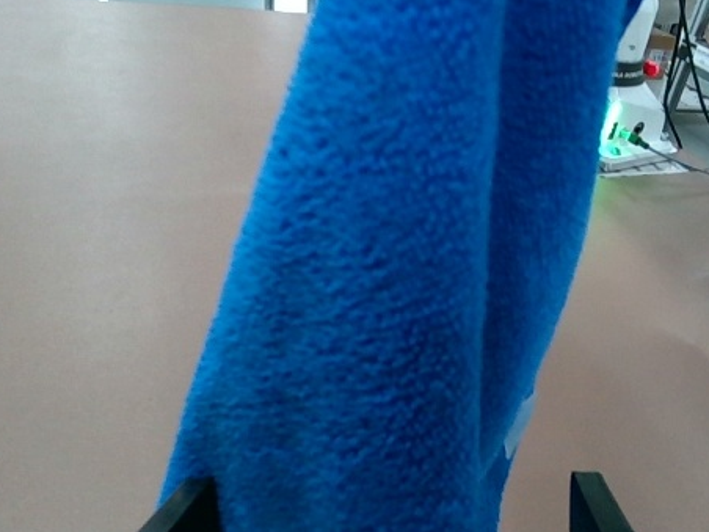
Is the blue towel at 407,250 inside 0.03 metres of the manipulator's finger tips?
no
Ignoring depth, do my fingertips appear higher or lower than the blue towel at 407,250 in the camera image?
lower
